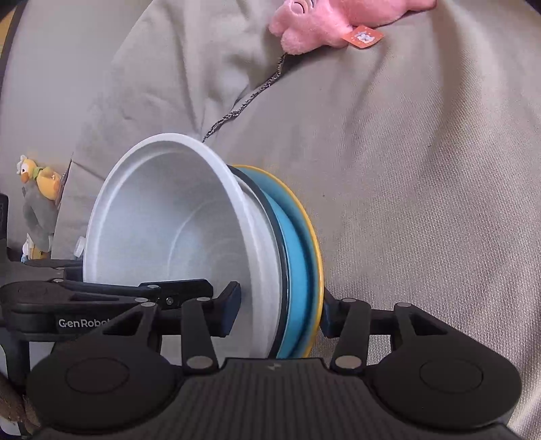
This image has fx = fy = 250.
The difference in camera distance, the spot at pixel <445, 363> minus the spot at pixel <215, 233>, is -10.6 centimetres.
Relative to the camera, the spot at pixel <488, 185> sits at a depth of 11.0 centimetres.
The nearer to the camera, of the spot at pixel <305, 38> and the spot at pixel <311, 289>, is the spot at pixel <311, 289>.
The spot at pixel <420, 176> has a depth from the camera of 14.6 centimetres.
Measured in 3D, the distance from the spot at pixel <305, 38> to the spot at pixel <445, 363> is 38.0 centimetres.
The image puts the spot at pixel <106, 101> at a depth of 39.9 centimetres.
